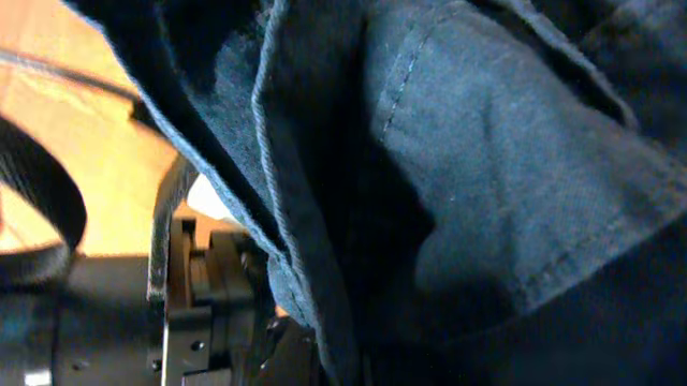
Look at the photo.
How far away from the viewer does the spot at x=99, y=368 sit? Report lengths in centimetres. Format: JSON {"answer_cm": 11.2}
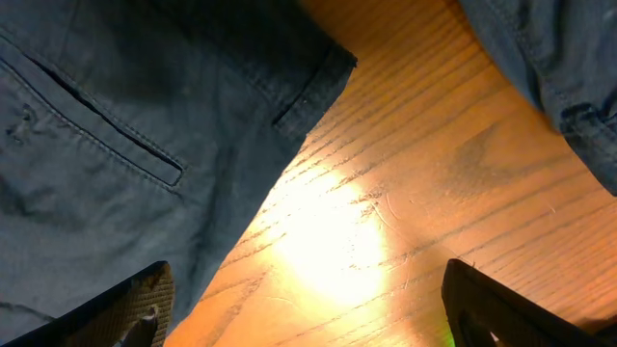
How far away from the viewer does the spot at x=281, y=201 sit? Report lengths in centimetres. Format: JSON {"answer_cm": 18.2}
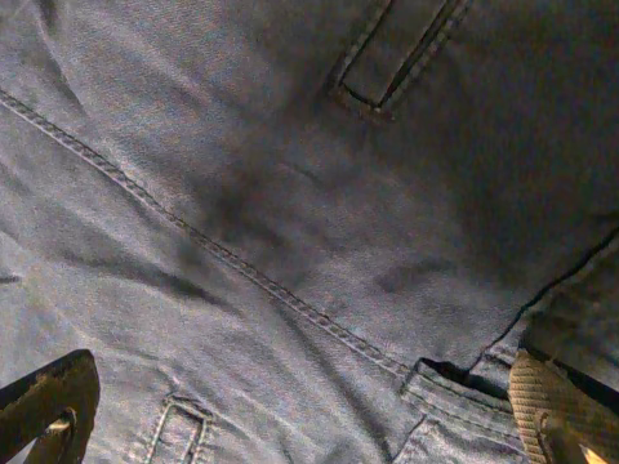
How far away from the viewer does the spot at x=574, y=418 sit? Report lengths in centimetres. Format: JSON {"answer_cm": 7.3}
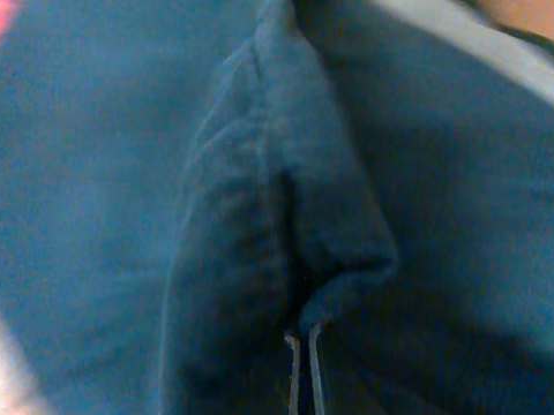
How far away from the viewer does the spot at x=451, y=223 sit? Report lengths in centimetres. Format: JSON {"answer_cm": 15.4}
